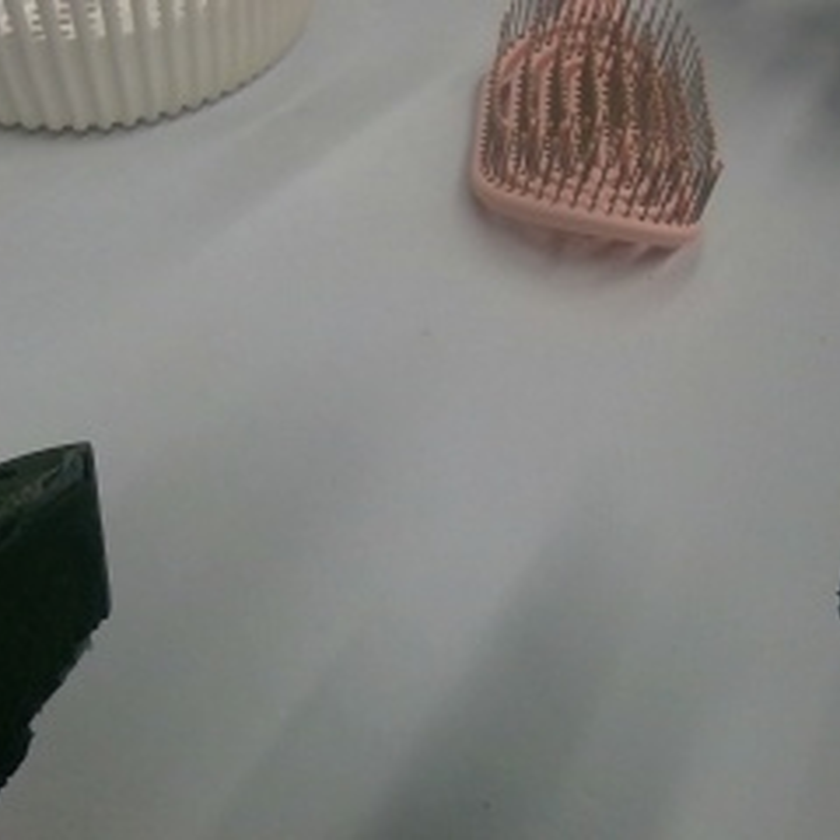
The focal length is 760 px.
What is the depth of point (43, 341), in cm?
18.5
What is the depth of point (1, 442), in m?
0.168
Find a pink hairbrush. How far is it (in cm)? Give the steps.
Location: (593, 152)
Opposite edges: (480, 102), (712, 129)
Size in pixels = √((712 − 480)² + (129 − 102)²) = 234 px
True size ≈ 8.0 cm
Distance from the camera = focal length × true size / size in pixels = 760 × 8.0 / 234 = 26.0 cm
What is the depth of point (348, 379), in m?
0.189
